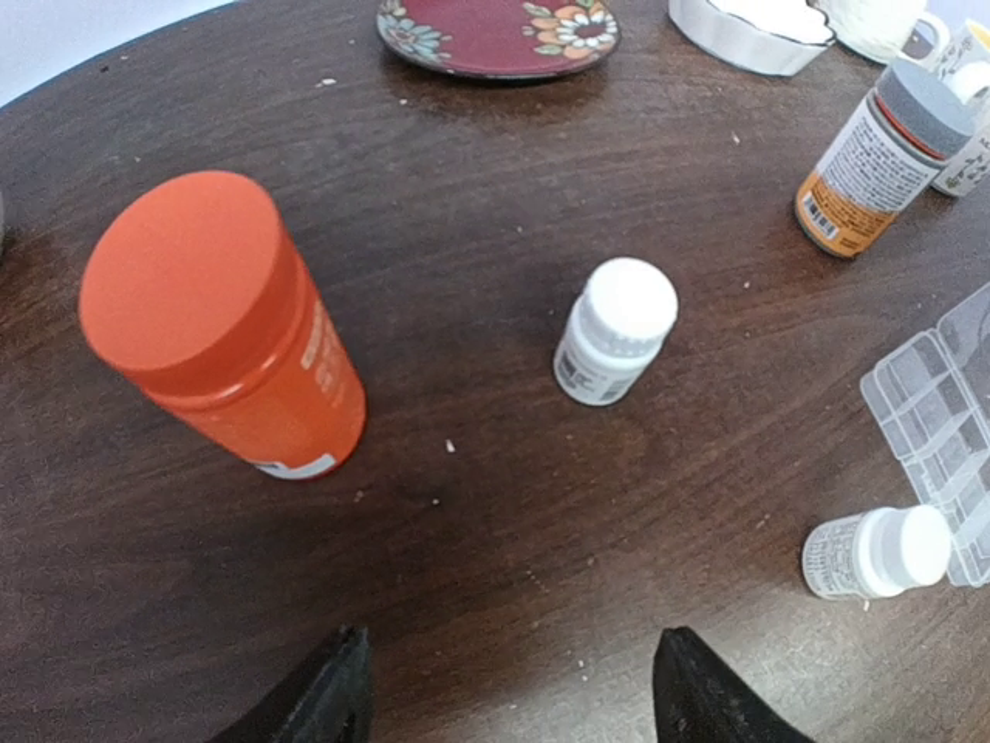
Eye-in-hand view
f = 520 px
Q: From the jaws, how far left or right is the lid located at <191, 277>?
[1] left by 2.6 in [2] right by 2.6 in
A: 1
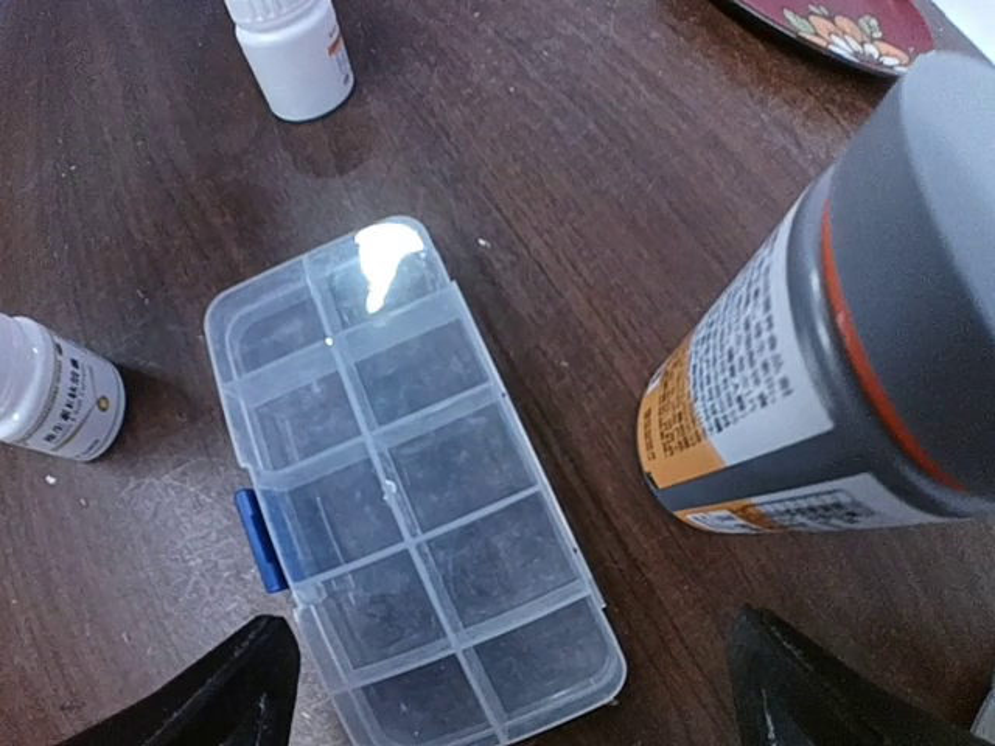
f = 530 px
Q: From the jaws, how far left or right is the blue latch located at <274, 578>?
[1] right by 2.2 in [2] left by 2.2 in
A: 2
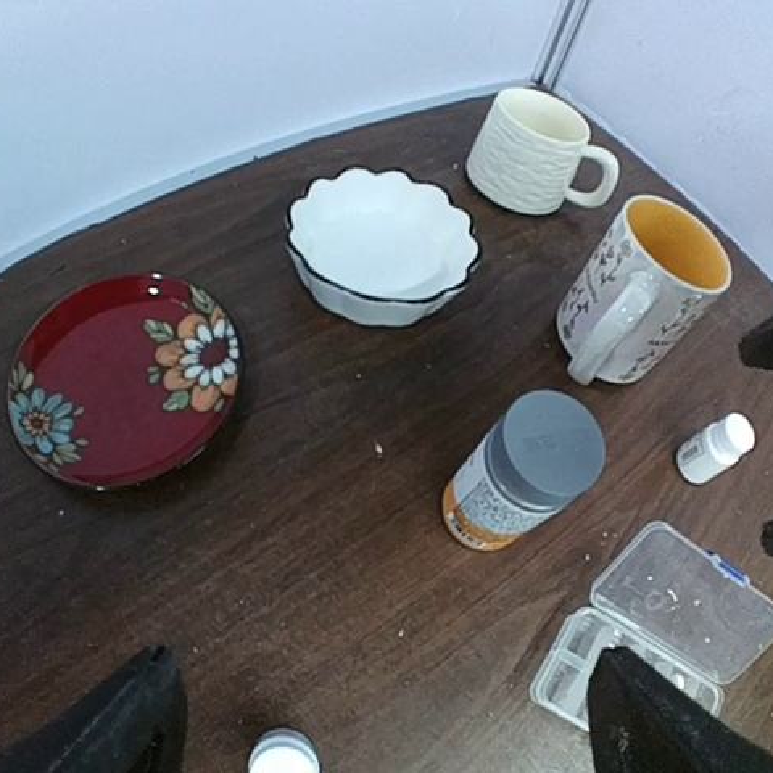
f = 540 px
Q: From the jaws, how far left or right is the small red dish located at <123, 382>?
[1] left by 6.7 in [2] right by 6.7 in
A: 1
